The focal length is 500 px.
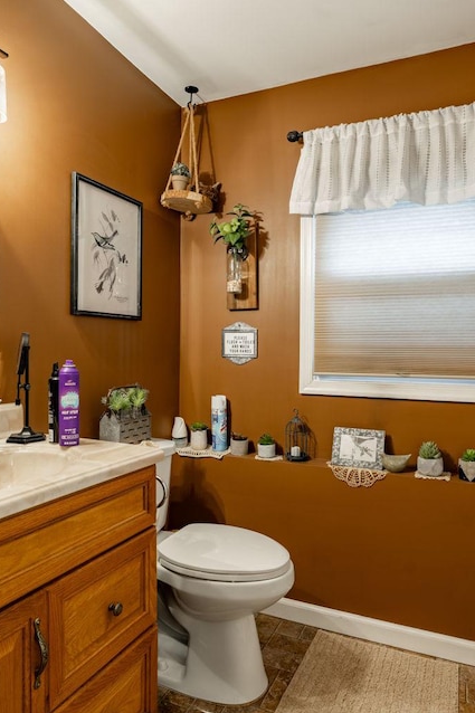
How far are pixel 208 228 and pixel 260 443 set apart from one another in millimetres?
1144

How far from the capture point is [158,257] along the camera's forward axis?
8.18 feet

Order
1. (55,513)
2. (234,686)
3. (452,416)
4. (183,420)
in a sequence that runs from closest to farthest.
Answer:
1. (55,513)
2. (234,686)
3. (452,416)
4. (183,420)

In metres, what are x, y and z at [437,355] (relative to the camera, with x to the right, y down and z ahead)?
(0.87, 0.00, 2.15)

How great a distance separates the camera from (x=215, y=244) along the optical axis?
2595 mm

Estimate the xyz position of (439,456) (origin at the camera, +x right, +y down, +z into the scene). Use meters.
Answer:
(0.86, 0.42, 2.09)

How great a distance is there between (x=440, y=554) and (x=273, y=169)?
75.4 inches

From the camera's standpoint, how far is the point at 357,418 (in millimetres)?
2297

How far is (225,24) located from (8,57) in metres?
0.87

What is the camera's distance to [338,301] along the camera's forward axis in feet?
7.69

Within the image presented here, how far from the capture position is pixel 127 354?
2265 millimetres

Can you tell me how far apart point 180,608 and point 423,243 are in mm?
1786

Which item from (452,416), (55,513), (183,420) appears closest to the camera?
(55,513)

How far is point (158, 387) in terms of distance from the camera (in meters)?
2.49

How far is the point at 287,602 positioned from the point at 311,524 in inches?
15.5

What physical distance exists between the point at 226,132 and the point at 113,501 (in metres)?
2.03

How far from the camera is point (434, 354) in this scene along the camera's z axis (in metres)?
2.16

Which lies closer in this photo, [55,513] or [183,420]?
[55,513]

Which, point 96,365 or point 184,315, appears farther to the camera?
point 184,315

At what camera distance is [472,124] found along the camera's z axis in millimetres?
2029

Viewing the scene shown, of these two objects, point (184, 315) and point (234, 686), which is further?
point (184, 315)

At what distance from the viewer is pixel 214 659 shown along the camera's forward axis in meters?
1.80

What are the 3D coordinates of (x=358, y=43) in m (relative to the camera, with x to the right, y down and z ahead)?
(0.52, -1.34, 2.12)
